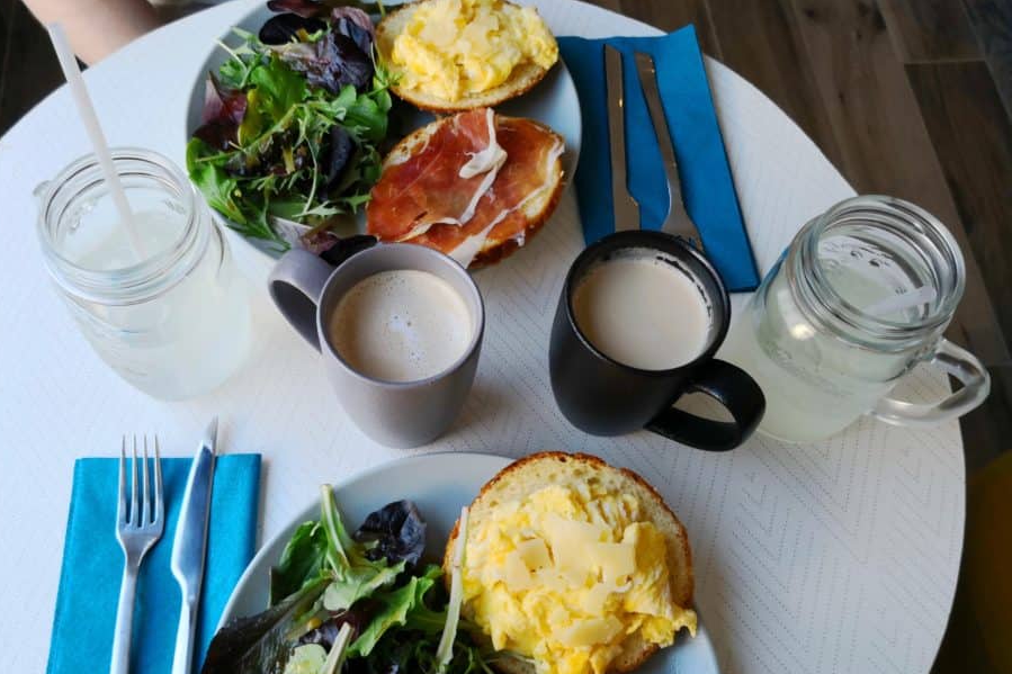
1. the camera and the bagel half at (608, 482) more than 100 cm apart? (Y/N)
N.
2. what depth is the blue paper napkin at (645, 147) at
Approximately 73.3 cm.
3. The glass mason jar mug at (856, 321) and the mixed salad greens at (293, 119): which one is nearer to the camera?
The glass mason jar mug.
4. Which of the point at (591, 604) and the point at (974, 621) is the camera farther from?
The point at (974, 621).
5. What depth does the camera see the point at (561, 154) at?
Approximately 69.5 cm.
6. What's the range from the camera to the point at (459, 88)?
Approximately 71.8 cm.
